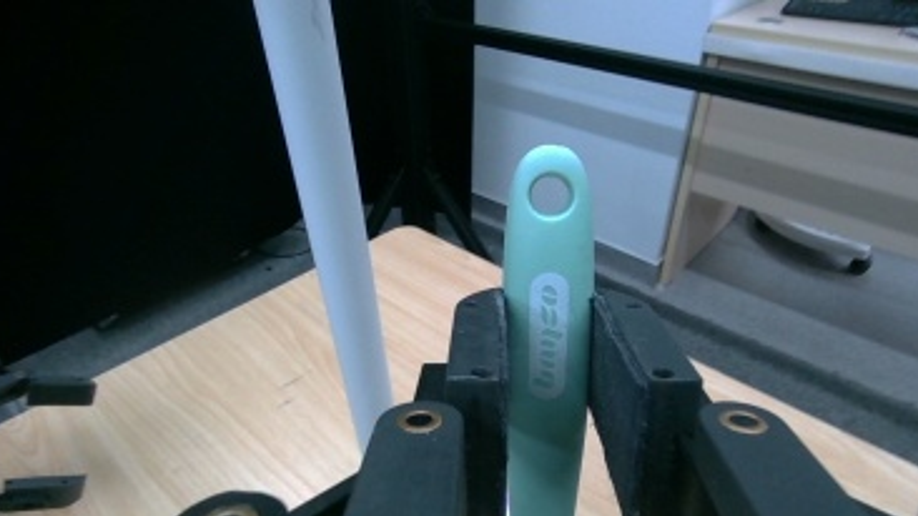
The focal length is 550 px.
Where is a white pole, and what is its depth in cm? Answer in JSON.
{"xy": [297, 28], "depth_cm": 14.0}
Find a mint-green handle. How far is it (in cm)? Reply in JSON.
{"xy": [548, 264], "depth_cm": 9.9}
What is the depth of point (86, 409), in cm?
48.6
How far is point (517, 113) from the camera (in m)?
1.67
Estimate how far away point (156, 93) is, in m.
1.25
